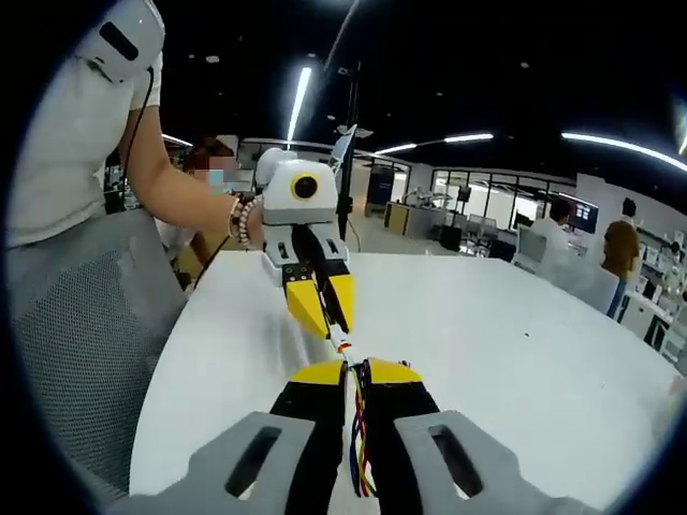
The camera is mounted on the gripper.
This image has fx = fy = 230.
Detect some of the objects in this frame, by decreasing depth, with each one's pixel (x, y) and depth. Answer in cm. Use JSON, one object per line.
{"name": "gray mesh chair", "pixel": [471, 232], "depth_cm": 480.6}
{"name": "black monitor", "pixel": [464, 192], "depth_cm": 431.0}
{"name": "white office chair", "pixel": [529, 255], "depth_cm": 166.5}
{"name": "beaded bracelet", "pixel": [244, 238], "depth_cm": 26.8}

